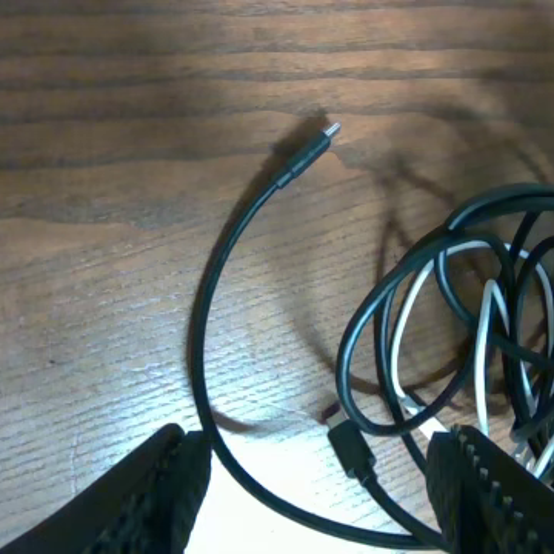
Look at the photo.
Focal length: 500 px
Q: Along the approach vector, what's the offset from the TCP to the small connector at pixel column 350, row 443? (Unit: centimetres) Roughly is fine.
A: 8
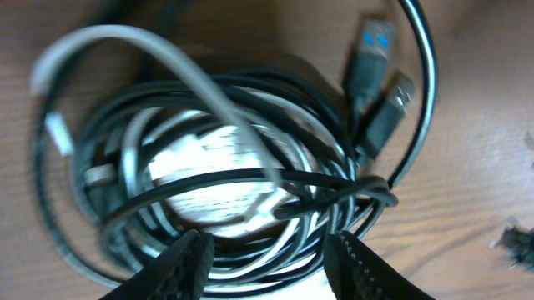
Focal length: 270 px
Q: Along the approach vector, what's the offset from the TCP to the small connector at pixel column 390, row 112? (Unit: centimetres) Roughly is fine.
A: 6
